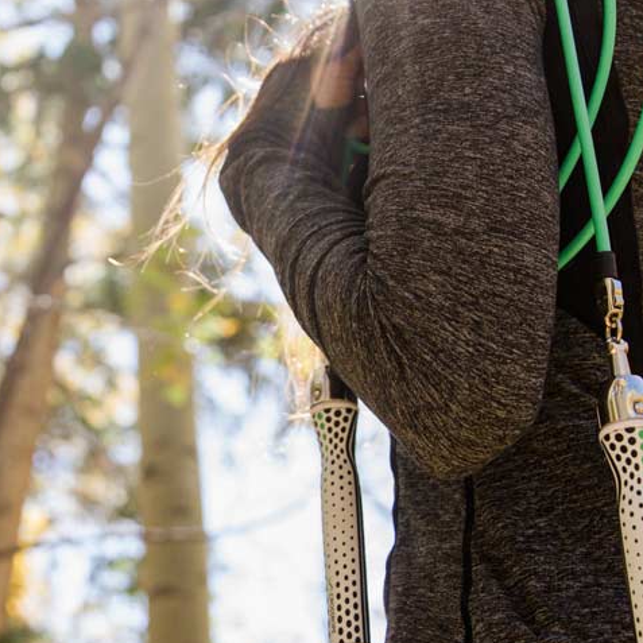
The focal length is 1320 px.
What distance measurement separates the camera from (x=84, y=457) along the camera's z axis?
34.0 feet

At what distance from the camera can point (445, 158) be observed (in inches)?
38.8

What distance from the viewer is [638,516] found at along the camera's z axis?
943mm

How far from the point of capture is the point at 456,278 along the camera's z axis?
97cm

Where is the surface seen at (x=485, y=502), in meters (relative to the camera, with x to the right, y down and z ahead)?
(0.13, 0.14, 1.06)

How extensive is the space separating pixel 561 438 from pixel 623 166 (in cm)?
23

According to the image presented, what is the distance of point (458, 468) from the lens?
1.02 meters

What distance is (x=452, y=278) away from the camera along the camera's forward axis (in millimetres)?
970

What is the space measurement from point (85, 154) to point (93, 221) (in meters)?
8.36

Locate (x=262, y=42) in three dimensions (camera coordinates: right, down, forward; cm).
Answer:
(-19, -89, 419)

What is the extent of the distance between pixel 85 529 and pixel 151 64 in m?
5.89

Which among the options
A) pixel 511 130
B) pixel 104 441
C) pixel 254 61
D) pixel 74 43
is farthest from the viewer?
pixel 104 441

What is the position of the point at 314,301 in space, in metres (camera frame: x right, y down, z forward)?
(-0.01, -0.02, 1.07)

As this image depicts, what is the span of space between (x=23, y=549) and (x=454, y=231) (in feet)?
8.42

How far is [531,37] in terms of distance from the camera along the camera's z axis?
1045 millimetres

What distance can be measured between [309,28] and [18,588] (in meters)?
11.4

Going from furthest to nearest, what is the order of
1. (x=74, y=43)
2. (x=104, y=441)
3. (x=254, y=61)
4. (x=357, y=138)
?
1. (x=104, y=441)
2. (x=74, y=43)
3. (x=254, y=61)
4. (x=357, y=138)

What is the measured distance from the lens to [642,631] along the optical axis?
922 millimetres

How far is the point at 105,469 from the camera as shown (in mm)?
10029

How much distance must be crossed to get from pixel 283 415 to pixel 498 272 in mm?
842

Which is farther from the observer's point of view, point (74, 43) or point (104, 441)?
point (104, 441)

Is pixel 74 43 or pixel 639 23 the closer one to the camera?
pixel 639 23

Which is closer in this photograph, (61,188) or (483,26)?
(483,26)
